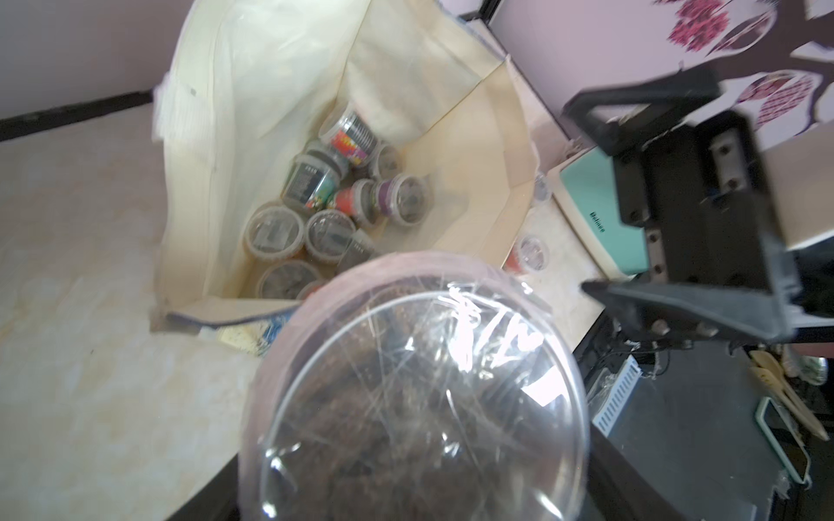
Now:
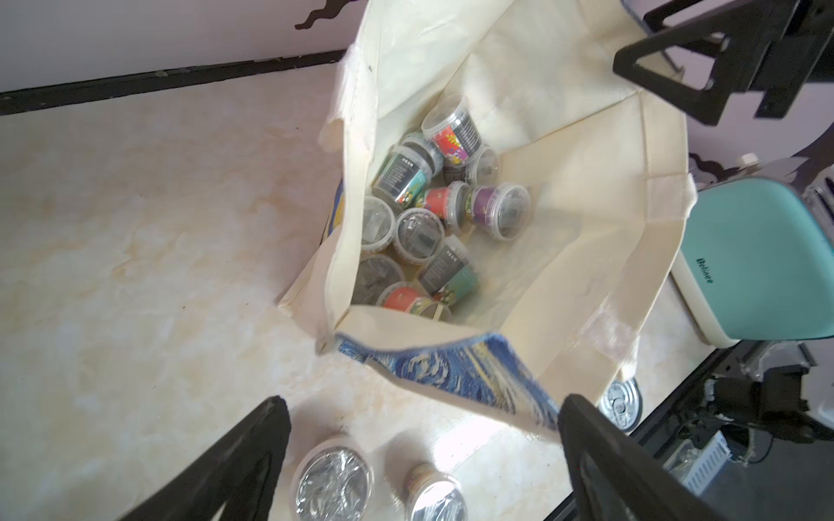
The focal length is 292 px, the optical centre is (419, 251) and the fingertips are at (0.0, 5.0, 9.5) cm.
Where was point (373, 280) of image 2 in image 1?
[289, 284]
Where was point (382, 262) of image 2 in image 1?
[297, 267]
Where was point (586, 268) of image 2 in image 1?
[466, 238]
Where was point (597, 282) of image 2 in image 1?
[470, 246]
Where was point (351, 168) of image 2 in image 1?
[177, 179]
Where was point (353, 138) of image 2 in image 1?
[177, 153]
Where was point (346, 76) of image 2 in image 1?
[160, 100]
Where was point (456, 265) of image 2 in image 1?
[364, 256]
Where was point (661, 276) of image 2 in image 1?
[514, 232]
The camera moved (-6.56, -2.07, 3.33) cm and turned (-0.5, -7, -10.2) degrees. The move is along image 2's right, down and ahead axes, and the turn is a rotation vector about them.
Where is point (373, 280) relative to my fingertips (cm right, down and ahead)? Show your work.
Match in image 1: (289, 284)
Lens distortion: small
Corrected for the turn = (289, 284) rotated by (0.5, 7, 10.2) degrees = (326, 261)
Parallax in x = 326 - 373 = -47 px
Pixels from centre = 326 - 419 = -93 px
Depth = (focal length · move right - pixels from centre · move ahead) / parallax = (292 · (-6.56) - (-93) · 3.33) / (-47) = (-1915.52 - (-309.69)) / (-47) = -1605.83 / (-47) = 34.2 cm
Right of the camera ≈ -5.3 cm
Down from the camera ≈ 3.2 cm
Offset = (right, down, depth) - fingertips = (-5.3, 3.2, 34.2) - (0.0, 5.0, 9.5) = (-5.3, -1.8, 24.7) cm
Between the fingers? no
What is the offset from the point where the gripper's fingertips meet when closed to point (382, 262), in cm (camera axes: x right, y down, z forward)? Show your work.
Match in image 1: (297, 267)
Lens distortion: small
Corrected for the turn = (297, 267) rotated by (0.5, 7, 10.2) degrees = (336, 246)
Parallax in x = 336 - 382 = -46 px
Pixels from centre = 336 - 419 = -83 px
Depth = (focal length · move right - pixels from centre · move ahead) / parallax = (292 · (-6.56) - (-83) · 3.33) / (-46) = (-1915.52 - (-276.39)) / (-46) = -1639.13 / (-46) = 35.6 cm
Right of the camera = (x - centre x) · depth / focal length = (382 - 419) · 35.6 / 292 = -4.5 cm
Down from the camera = (y - centre y) · depth / focal length = (262 - 251) · 35.6 / 292 = 1.3 cm
Offset = (right, down, depth) - fingertips = (-4.5, 1.3, 35.6) - (0.0, 5.0, 9.5) = (-4.5, -3.7, 26.1) cm
Between the fingers? no
